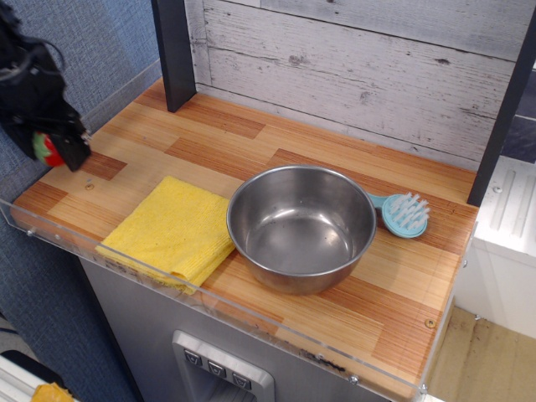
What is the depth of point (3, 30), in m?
0.386
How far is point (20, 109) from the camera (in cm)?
42.5
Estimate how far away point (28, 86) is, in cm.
41.4
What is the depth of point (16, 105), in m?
0.423
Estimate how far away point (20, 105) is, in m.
0.419
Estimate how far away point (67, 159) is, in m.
0.454
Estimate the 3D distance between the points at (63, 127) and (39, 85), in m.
0.039
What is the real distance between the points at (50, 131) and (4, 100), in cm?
4.2
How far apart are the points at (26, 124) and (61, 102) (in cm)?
5.0
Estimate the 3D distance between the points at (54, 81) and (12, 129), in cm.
6.3
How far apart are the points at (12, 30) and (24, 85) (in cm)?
4.5
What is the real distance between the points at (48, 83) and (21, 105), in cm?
3.1
